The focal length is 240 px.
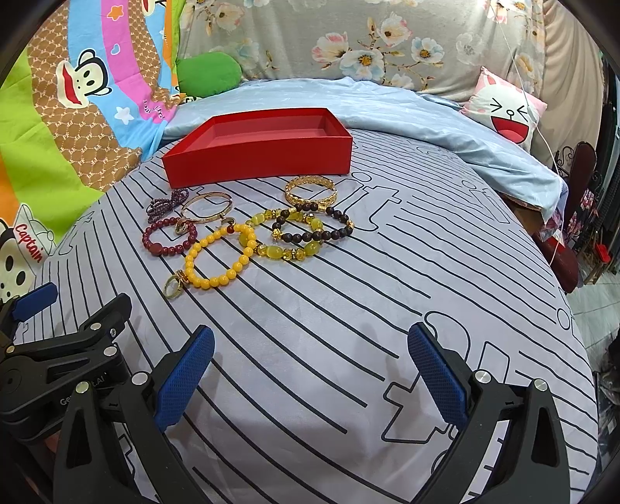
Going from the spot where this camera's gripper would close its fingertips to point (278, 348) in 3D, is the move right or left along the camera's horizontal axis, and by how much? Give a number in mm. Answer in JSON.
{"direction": "left", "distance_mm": 21}

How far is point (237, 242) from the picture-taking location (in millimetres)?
204

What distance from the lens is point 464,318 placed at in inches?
5.76

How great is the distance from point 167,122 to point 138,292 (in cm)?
53.9

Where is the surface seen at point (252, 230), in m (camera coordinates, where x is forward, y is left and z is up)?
(0.194, 0.049, 0.025)

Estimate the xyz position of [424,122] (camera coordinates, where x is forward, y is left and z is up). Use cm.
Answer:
(47.6, -28.1, 34.4)

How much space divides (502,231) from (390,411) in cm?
24.8

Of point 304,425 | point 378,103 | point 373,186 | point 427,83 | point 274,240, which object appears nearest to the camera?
point 304,425

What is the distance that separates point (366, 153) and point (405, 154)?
7.3 centimetres

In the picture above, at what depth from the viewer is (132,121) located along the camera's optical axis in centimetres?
40.1

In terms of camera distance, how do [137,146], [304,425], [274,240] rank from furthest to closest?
[137,146]
[274,240]
[304,425]

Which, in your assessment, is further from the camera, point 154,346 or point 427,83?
point 427,83

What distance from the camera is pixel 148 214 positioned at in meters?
0.23

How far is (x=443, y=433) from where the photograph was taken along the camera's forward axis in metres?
0.09

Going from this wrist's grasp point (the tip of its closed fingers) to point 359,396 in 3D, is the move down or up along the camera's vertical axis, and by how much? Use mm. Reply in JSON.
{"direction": "down", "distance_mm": 37}

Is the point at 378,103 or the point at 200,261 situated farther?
the point at 378,103

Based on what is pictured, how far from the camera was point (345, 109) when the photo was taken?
486 mm

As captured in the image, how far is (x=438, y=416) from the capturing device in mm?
100

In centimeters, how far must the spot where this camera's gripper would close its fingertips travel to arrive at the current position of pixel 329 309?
3.0

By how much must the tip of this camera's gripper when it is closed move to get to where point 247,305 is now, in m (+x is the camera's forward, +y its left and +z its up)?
(0.030, 0.045, 0.006)

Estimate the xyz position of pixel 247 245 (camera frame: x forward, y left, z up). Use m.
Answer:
(0.191, 0.052, 0.012)

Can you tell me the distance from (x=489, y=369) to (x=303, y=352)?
0.13 meters

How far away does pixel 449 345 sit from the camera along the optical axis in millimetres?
132

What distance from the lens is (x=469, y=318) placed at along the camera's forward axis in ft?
0.48

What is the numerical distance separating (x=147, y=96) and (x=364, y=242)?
0.76 meters

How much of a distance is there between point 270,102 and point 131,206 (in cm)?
47.8

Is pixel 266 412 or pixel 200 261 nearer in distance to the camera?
pixel 266 412
